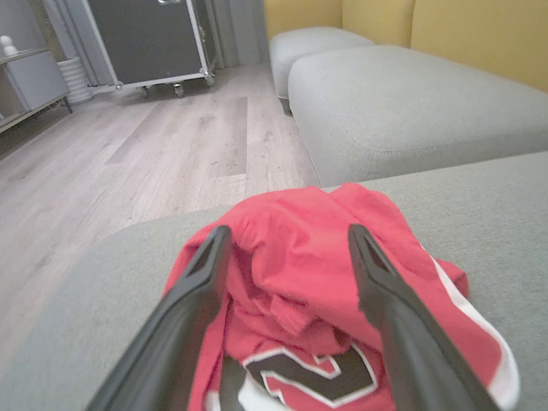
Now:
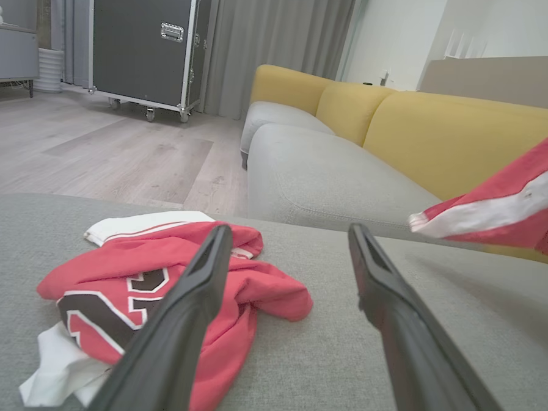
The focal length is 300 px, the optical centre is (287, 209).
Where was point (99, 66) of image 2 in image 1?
[115, 59]
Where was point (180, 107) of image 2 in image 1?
[203, 72]
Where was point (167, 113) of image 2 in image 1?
[193, 83]
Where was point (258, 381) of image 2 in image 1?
hidden
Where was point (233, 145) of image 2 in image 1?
[267, 93]
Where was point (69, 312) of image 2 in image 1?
[263, 374]
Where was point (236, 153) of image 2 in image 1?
[274, 101]
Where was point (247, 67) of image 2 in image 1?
[252, 0]
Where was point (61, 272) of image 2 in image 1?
[225, 326]
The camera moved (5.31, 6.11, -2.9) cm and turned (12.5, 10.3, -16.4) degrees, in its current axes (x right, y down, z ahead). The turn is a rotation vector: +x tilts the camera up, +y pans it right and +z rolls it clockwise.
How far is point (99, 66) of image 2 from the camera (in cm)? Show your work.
Match in image 1: (115, 59)
Lens distortion: small
Corrected for the turn = (115, 59) rotated by (-12.5, -10.3, 16.4) degrees = (101, 73)
Disparity in y = 73 - 66 = 7 px, too small to triangulate
Depth by eye: about 219.5 cm
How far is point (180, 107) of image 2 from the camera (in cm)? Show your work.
Match in image 1: (203, 72)
Lens distortion: small
Corrected for the turn = (203, 72) rotated by (-12.5, -10.3, 16.4) degrees = (184, 115)
Disparity in y = 115 - 107 = 8 px, too small to triangulate
Depth by eye: about 238.7 cm
